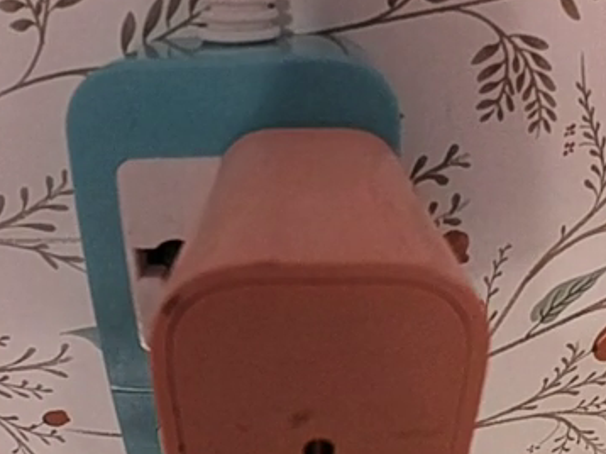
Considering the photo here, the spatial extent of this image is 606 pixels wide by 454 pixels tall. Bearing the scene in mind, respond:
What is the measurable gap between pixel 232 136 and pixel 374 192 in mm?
30

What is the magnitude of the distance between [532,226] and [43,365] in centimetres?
12.0

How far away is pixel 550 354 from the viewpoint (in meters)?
0.133

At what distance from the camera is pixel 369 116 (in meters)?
0.077

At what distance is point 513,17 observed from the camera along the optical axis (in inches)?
4.01

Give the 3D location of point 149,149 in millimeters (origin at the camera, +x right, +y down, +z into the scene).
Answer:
(-21, -11, 78)

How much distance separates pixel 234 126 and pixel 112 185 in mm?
20

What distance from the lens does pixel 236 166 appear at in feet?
0.216

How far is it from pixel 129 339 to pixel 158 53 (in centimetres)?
5.3

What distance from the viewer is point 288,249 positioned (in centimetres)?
4.4

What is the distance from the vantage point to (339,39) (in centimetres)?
10.3

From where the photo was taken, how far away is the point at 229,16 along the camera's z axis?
0.083 m

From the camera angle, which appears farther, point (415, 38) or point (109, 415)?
point (109, 415)

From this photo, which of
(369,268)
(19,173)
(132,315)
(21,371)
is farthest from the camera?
(21,371)

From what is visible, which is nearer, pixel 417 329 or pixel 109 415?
pixel 417 329

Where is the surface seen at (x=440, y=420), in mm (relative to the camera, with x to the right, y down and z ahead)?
(11, 16, 46)

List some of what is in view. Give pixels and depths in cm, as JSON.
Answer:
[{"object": "teal plastic power strip", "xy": [237, 104], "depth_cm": 7.7}, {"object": "salmon-pink square plastic plug", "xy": [320, 376], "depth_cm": 4.4}]

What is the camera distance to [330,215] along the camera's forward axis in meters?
0.050
